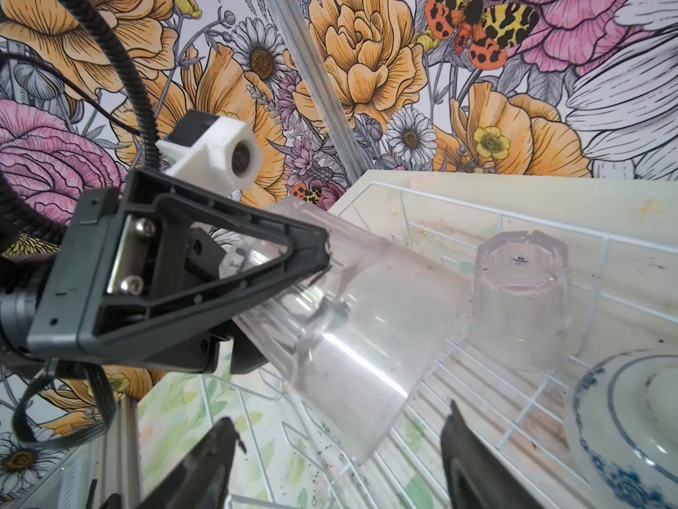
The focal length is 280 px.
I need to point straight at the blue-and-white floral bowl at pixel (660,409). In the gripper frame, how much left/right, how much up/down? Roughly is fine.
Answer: It's 18 cm to the right and 5 cm down in the gripper's frame.
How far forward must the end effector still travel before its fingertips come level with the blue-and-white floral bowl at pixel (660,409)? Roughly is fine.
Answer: Approx. 5 cm.
